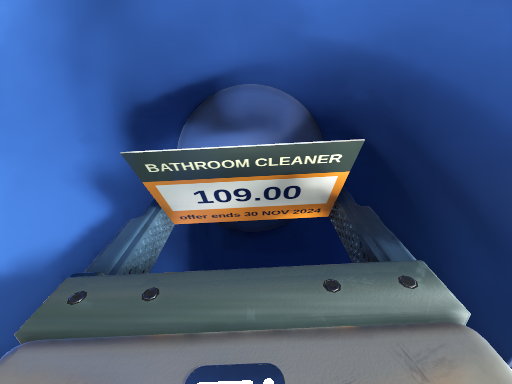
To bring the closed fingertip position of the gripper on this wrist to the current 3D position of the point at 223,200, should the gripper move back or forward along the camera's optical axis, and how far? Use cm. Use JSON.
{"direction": "back", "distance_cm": 2.7}

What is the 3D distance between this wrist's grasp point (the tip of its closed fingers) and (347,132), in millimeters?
104

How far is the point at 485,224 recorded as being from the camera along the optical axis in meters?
0.104

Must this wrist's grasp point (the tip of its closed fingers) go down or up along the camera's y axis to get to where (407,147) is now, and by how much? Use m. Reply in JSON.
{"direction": "up", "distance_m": 0.032}

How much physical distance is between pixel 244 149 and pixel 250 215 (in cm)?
6.1

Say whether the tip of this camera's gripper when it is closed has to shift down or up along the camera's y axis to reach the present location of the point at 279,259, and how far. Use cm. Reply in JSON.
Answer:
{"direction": "down", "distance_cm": 5.9}

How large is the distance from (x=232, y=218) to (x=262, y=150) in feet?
0.216

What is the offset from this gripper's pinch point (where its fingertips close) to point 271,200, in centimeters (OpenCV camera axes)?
(1.2, -0.2, -2.5)

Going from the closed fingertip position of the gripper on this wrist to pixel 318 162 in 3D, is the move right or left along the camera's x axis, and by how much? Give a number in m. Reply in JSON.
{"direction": "right", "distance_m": 0.032}

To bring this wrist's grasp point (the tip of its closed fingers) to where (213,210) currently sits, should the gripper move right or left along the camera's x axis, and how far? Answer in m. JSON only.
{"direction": "left", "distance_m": 0.022}

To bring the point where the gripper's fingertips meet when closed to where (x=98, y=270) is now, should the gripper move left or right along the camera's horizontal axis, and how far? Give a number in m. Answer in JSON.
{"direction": "left", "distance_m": 0.058}

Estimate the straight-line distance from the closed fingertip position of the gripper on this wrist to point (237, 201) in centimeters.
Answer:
2.6

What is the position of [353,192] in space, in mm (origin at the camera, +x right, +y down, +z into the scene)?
(83, 0, 211)

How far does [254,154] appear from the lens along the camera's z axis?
10.5cm

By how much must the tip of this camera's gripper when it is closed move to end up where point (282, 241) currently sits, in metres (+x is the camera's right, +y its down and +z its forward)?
(0.032, 0.046, 0.102)

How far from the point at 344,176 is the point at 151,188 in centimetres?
9.6

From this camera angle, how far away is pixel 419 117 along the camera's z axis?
12.0 cm

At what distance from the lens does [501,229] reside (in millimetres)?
98

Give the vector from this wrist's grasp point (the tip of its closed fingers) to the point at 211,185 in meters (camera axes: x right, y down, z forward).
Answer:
(-0.019, -0.011, -0.040)

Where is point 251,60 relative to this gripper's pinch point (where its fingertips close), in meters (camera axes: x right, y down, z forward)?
(0.001, -0.102, 0.014)
